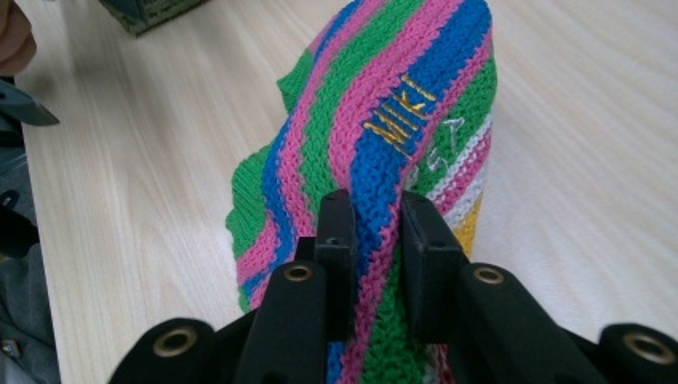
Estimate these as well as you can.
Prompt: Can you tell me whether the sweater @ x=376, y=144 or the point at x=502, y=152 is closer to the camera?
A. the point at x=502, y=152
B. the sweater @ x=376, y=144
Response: B.

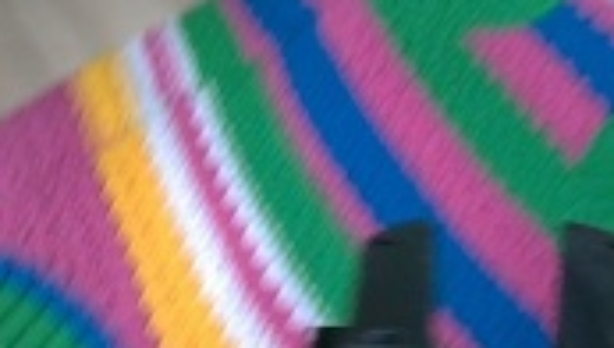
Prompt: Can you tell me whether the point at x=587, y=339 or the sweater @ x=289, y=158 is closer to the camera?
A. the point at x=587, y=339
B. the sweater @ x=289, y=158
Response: A.

